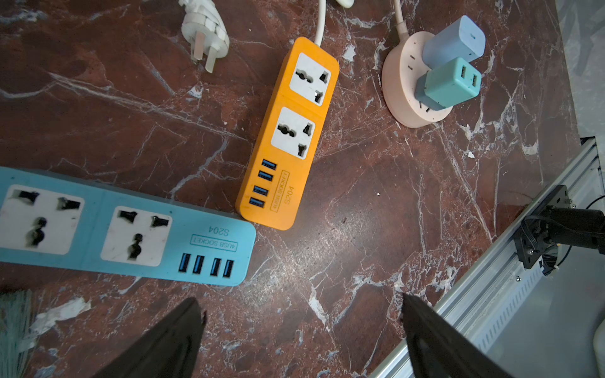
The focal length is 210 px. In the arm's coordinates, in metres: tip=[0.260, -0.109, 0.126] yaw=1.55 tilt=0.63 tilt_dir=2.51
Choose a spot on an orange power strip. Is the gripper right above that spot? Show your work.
Orange power strip: pixel (287, 137)
Going straight down, the gripper lands at: (254, 249)
Offset right in the picture ≈ 0.022 m
Offset up in the picture ≈ 0.095 m
Picture right, in the arm's axes = (cos(yaw), sin(yaw)) = (cos(1.55), sin(1.55)) = (0.021, 1.000)
Picture up, in the arm's axes = (-sin(yaw), cos(yaw)) = (-1.000, 0.021)
Move = offset right × picture right + offset up × picture up = 0.022 × (0.021, 1.000) + 0.095 × (-1.000, 0.021) = (-0.095, 0.024) m
Target = tip + move = (0.260, -0.109) + (-0.095, 0.024) = (0.165, -0.085) m
Distance to move = √((-0.095)² + 0.024²) = 0.098 m
Lined up (within 0.02 m)? 0.098 ≥ 0.02, so no
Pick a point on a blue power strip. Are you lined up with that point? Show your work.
Blue power strip: pixel (98, 226)
Going straight down, the gripper lands at: (254, 249)
Offset right in the picture ≈ -0.106 m
Offset up in the picture ≈ 0.031 m
Picture right, in the arm's axes = (cos(yaw), sin(yaw)) = (cos(1.55), sin(1.55)) = (0.021, 1.000)
Picture up, in the arm's axes = (-sin(yaw), cos(yaw)) = (-1.000, 0.021)
Move = offset right × picture right + offset up × picture up = -0.106 × (0.021, 1.000) + 0.031 × (-1.000, 0.021) = (-0.033, -0.105) m
Target = tip + move = (0.260, -0.109) + (-0.033, -0.105) = (0.227, -0.214) m
Distance to move = √((-0.033)² + (-0.105)²) = 0.110 m
Lined up (within 0.02 m)? 0.110 ≥ 0.02, so no
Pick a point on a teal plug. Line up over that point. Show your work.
Teal plug: pixel (448, 85)
Going straight down, the gripper lands at: (254, 249)
Offset right in the picture ≈ 0.179 m
Offset up in the picture ≈ 0.151 m
Picture right, in the arm's axes = (cos(yaw), sin(yaw)) = (cos(1.55), sin(1.55)) = (0.021, 1.000)
Picture up, in the arm's axes = (-sin(yaw), cos(yaw)) = (-1.000, 0.021)
Move = offset right × picture right + offset up × picture up = 0.179 × (0.021, 1.000) + 0.151 × (-1.000, 0.021) = (-0.147, 0.182) m
Target = tip + move = (0.260, -0.109) + (-0.147, 0.182) = (0.113, 0.073) m
Distance to move = √((-0.147)² + 0.182²) = 0.234 m
Lined up to begin with (within 0.02 m)? 0.234 ≥ 0.02, so no
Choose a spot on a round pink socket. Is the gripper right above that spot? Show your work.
Round pink socket: pixel (397, 74)
Going straight down, the gripper lands at: (254, 249)
Offset right in the picture ≈ 0.154 m
Offset up in the picture ≈ 0.176 m
Picture right, in the arm's axes = (cos(yaw), sin(yaw)) = (cos(1.55), sin(1.55)) = (0.021, 1.000)
Picture up, in the arm's axes = (-sin(yaw), cos(yaw)) = (-1.000, 0.021)
Move = offset right × picture right + offset up × picture up = 0.154 × (0.021, 1.000) + 0.176 × (-1.000, 0.021) = (-0.173, 0.158) m
Target = tip + move = (0.260, -0.109) + (-0.173, 0.158) = (0.087, 0.049) m
Distance to move = √((-0.173)² + 0.158²) = 0.234 m
Lined up (within 0.02 m)? 0.234 ≥ 0.02, so no
